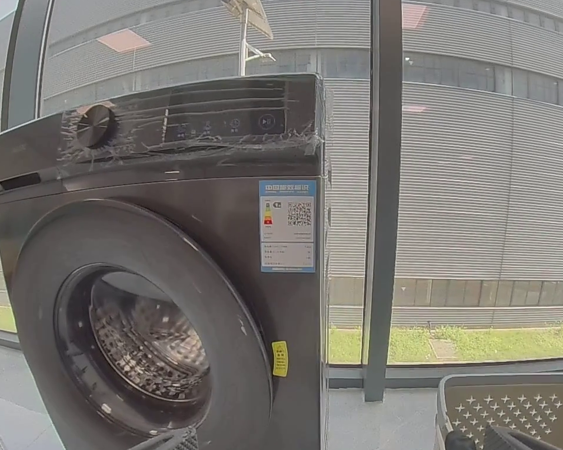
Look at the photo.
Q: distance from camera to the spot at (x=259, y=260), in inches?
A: approximately 14.6 inches
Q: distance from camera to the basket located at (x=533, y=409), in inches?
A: approximately 16.9 inches
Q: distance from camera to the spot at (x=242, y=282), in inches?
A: approximately 14.9 inches
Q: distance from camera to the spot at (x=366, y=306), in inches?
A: approximately 36.0 inches
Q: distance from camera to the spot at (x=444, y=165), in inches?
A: approximately 36.6 inches
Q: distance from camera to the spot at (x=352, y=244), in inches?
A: approximately 38.6 inches
